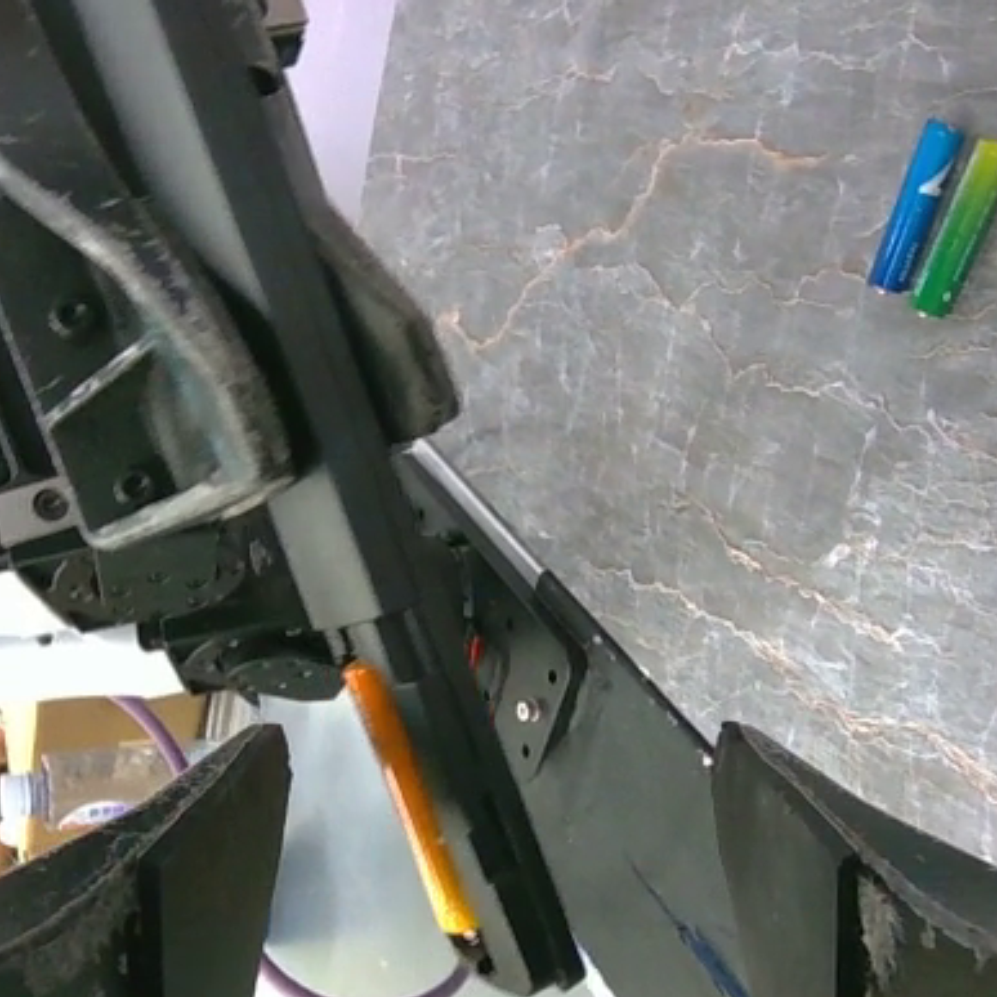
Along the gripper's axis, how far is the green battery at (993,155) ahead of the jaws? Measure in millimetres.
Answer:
approximately 161 mm
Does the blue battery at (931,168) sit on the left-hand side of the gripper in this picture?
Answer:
no
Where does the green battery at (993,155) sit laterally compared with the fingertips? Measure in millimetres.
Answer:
123 mm to the right
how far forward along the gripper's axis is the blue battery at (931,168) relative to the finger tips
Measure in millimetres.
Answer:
approximately 173 mm
